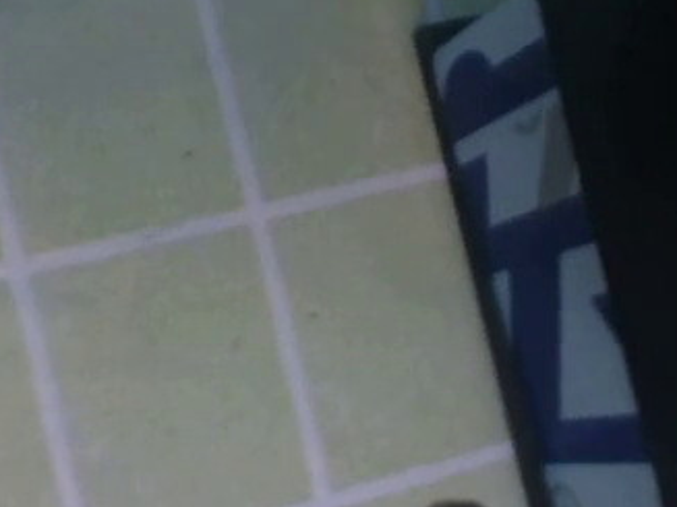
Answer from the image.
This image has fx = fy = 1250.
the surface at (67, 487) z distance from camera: 18.4 cm
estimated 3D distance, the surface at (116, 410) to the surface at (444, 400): 5.5 cm
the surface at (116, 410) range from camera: 18.9 cm
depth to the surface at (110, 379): 19.0 cm
